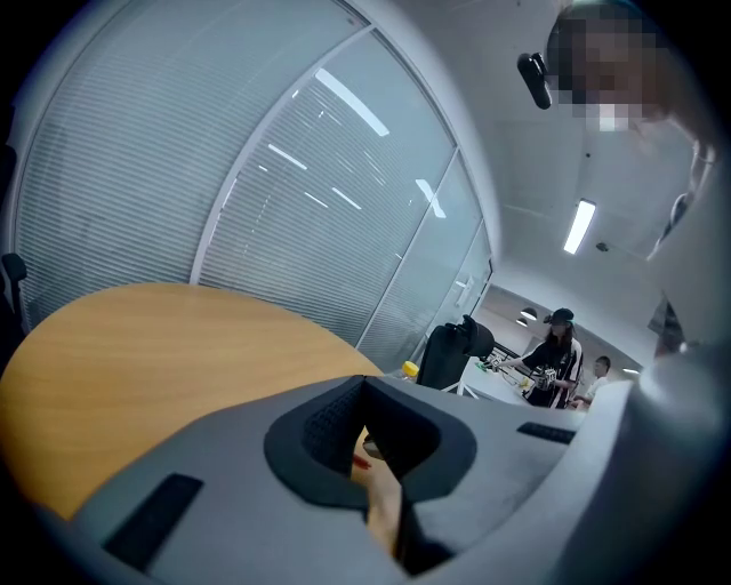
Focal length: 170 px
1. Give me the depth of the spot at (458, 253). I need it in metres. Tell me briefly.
1.81 m.
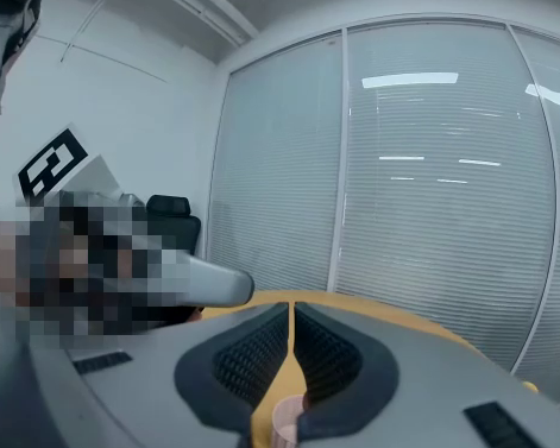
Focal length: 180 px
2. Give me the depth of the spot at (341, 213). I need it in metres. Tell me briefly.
0.86 m.
